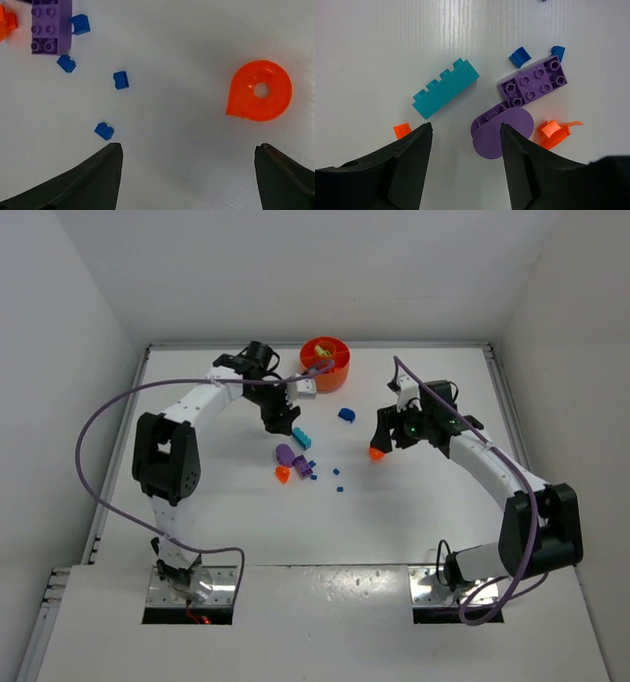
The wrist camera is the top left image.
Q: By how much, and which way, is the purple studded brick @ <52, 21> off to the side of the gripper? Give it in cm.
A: left 12.8
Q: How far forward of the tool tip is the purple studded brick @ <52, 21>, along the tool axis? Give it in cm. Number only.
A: 16.9
